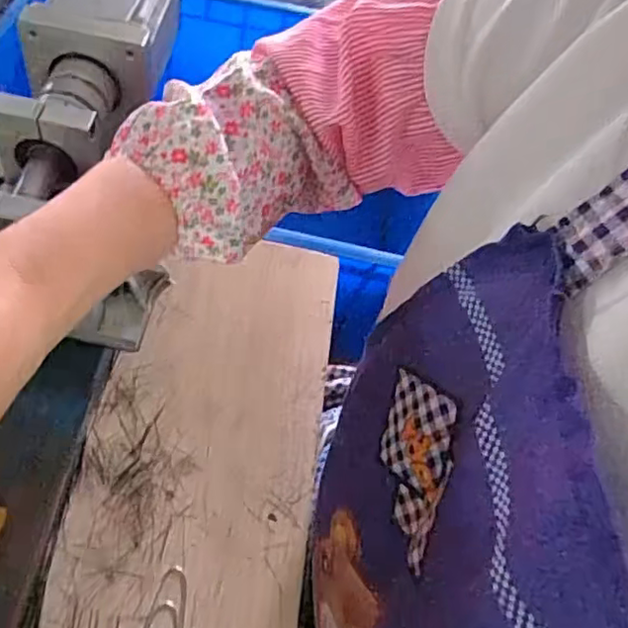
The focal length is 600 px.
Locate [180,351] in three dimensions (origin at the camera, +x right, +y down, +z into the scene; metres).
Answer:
(-0.103, 0.029, 0.455)

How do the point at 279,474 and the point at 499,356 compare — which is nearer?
the point at 499,356

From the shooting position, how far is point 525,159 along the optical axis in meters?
0.251

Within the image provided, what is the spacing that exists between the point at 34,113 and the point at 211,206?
12.8 cm

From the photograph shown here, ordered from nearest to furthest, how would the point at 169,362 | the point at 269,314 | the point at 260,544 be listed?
the point at 260,544, the point at 169,362, the point at 269,314

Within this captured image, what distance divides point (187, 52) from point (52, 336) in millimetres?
755

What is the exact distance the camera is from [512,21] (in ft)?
0.833

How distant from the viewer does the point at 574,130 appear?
0.771 ft

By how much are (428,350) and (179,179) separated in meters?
0.133

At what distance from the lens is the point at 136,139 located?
271 mm

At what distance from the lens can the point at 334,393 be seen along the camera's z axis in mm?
517

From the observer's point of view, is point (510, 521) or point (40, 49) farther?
point (40, 49)

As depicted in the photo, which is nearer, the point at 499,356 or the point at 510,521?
the point at 510,521

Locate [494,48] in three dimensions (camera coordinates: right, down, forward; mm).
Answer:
(74, -111, 260)

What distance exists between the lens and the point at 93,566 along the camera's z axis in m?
0.377

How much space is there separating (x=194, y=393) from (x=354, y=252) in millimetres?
267

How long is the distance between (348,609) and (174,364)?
21.4 cm

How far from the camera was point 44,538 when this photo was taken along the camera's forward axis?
369 millimetres

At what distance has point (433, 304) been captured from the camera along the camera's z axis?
10.85 inches

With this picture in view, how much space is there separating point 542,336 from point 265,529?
10.16 inches

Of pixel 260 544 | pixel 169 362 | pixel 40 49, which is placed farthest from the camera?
pixel 169 362

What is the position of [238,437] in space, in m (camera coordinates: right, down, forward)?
(-0.056, 0.088, 0.441)

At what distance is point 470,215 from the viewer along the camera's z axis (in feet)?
0.909
